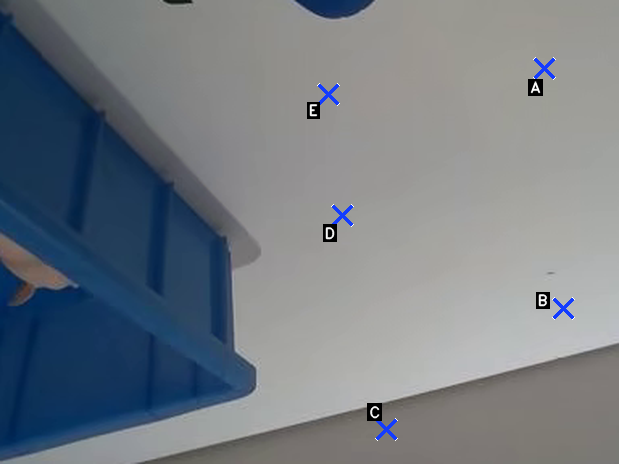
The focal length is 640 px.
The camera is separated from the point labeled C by 50.2 centimetres.
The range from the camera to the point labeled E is 23.2 centimetres.
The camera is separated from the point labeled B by 37.6 centimetres.
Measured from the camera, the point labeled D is 29.1 centimetres away.
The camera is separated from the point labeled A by 22.1 centimetres.
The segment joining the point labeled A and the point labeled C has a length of 35.3 centimetres.
